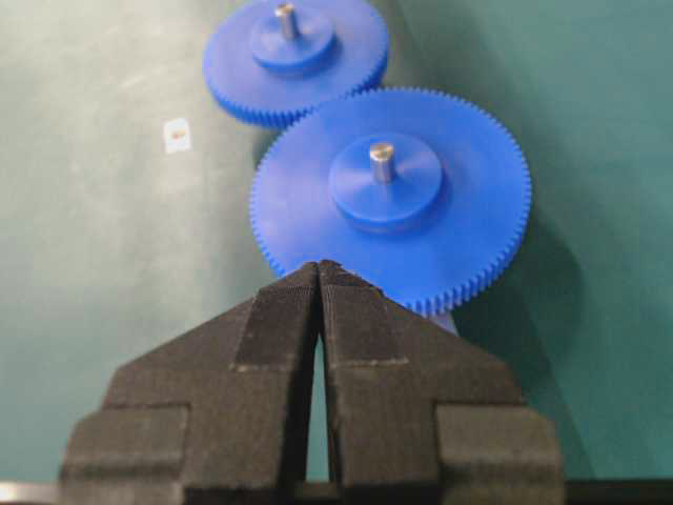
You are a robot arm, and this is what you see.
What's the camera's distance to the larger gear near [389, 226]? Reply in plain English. Depth: 13.5in.
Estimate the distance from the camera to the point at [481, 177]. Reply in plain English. 14.0in.
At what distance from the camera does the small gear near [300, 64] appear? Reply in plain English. Approximately 16.4in.
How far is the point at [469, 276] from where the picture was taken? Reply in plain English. Estimated at 12.9in.
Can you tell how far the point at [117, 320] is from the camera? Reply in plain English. The camera is 16.1in from the point at [117, 320].
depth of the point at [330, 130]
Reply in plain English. Looks like 15.3in.
